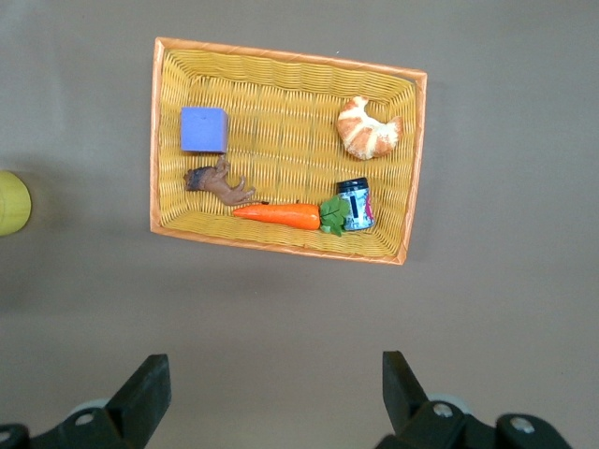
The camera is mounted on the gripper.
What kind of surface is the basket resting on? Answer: A plain grey surface
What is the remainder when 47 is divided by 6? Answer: The remainder is 5.
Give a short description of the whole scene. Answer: A rectangular yellow wicker basket holds a blue block, a brown animal-like figure, an orange carrot with green leaves, a small blue jar with a dark lid, and a croissant-shaped item. A yellow-green object is partly visible at the left edge, and two black gripper fingers show at the bottom of the view.
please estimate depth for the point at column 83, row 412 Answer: ~0.105 m
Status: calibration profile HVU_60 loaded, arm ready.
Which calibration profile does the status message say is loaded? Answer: The loaded calibration profile is HVU_60.
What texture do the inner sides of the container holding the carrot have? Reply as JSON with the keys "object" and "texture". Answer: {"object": "basket", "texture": "woven"}
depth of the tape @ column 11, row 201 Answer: ~0.570 m
